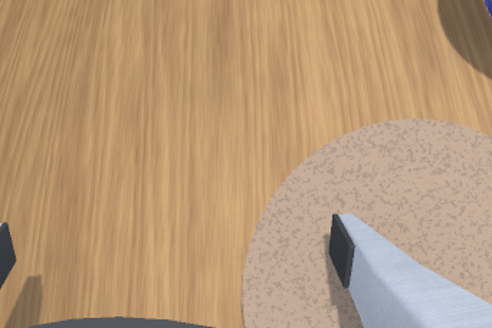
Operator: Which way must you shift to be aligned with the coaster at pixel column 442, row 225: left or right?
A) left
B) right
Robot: B
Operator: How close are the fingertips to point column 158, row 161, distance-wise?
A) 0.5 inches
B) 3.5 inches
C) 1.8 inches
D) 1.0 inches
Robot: C
